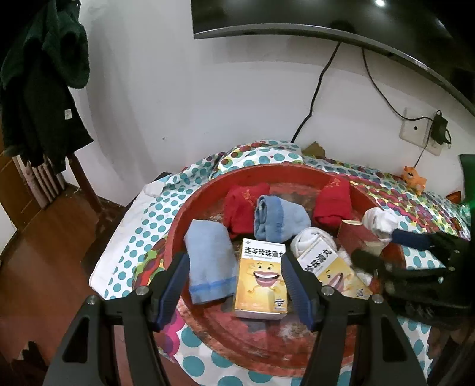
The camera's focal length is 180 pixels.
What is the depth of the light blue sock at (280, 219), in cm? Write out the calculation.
Actual size ≈ 7.4 cm
Edge pixels: (254, 217), (311, 223)
Apparent size = √((311 - 254)² + (223 - 217)²) = 57 px
Distance from the camera = focal length × actual size / apparent size = 180 × 7.4 / 57 = 23.4 cm
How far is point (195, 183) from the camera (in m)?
0.59
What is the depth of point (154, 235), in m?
0.46
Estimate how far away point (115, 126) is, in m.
0.65
